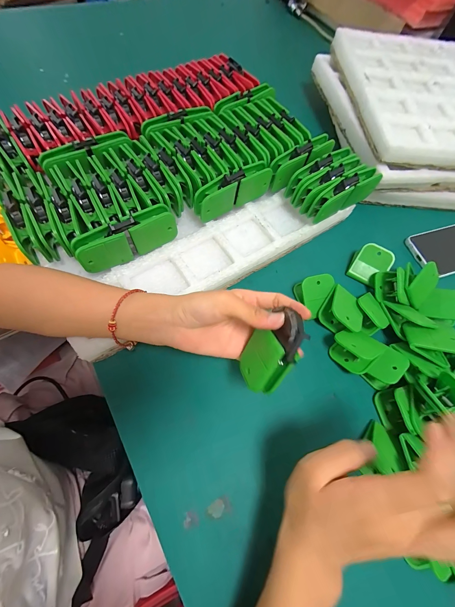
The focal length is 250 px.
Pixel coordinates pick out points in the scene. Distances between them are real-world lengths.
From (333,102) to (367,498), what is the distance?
23.58 inches

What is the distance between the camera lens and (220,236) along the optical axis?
0.337 m

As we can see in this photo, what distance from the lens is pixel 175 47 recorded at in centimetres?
89.4

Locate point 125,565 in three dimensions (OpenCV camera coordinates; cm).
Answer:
(-14.4, 37.1, 35.3)

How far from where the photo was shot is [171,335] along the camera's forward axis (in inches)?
9.49

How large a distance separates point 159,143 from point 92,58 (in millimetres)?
876

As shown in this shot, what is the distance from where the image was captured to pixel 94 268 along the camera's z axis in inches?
11.34

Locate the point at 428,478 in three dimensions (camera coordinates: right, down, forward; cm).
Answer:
(11.9, 10.4, 14.8)

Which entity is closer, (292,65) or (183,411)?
(183,411)

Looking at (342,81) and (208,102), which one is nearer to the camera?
(208,102)

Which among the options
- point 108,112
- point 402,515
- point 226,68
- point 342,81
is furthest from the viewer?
point 342,81

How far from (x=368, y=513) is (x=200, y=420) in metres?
0.167

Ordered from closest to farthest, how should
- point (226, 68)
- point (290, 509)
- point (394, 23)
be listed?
1. point (290, 509)
2. point (226, 68)
3. point (394, 23)

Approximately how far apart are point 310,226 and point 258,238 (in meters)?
0.080

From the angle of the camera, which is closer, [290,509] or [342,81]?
[290,509]

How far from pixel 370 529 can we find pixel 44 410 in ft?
1.519

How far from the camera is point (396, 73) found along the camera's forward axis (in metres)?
0.439

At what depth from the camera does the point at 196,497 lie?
24.3cm

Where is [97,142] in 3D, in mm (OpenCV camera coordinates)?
(-168, -208, 322)

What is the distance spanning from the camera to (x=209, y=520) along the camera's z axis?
9.32 inches

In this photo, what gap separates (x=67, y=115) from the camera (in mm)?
337

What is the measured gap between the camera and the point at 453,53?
51.0 cm

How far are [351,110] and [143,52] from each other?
2.733ft
